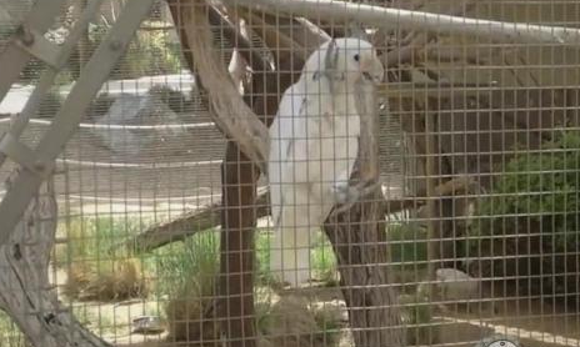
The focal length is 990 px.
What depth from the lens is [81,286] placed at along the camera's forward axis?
497 centimetres

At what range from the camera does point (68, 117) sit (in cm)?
262

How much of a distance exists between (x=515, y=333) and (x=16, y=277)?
230cm

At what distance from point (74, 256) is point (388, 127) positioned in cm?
161

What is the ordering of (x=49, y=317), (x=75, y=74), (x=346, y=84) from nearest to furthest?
(x=346, y=84)
(x=49, y=317)
(x=75, y=74)

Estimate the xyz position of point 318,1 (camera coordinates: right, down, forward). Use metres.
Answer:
(0.08, -0.49, 2.83)

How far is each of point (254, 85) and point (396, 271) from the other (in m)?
1.41

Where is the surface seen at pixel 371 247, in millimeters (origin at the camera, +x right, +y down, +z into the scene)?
(312, 284, 3784)

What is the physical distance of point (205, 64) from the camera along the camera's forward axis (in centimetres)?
329

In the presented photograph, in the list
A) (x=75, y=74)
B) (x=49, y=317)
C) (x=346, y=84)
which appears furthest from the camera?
(x=75, y=74)

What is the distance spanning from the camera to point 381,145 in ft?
15.6

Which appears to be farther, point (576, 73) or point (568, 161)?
point (568, 161)

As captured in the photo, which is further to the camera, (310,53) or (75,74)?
(75,74)

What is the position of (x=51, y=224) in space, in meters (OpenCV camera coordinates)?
(-0.85, 0.18, 3.55)

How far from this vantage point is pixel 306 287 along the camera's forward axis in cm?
441

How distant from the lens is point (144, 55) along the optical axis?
435 centimetres

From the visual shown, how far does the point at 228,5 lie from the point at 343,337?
2249mm

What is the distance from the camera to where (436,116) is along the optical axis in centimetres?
479

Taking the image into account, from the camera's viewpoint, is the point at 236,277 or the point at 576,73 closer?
the point at 576,73

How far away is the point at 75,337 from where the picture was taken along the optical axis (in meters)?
3.52

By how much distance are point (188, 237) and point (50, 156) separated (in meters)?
2.54

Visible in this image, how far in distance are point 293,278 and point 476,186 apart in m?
2.11

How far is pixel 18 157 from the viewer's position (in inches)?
103
